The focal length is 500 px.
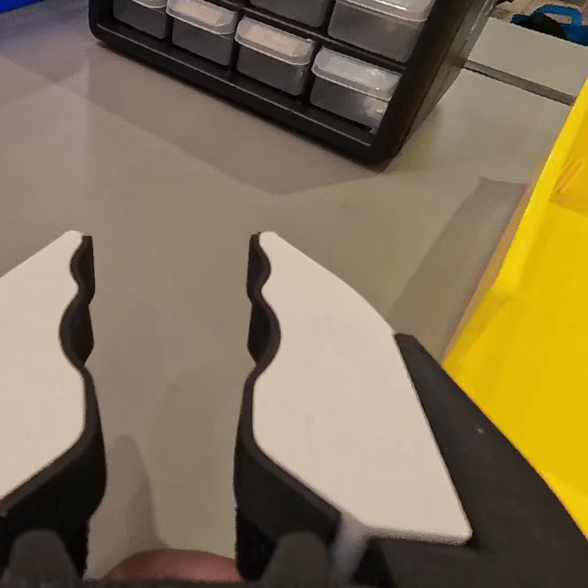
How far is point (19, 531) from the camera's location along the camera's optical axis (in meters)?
0.059

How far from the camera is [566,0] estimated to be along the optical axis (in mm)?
3492

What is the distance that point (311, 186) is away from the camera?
12.89 inches

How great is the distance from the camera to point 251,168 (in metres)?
0.325

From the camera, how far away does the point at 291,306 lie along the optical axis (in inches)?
3.97

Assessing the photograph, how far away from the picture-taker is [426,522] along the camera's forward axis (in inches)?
2.72

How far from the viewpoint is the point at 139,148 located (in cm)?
30.8

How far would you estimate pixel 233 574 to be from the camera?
16.6 cm

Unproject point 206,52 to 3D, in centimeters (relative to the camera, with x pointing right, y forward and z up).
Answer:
(-7.0, 36.6, 18.4)

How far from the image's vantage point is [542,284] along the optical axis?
319 millimetres
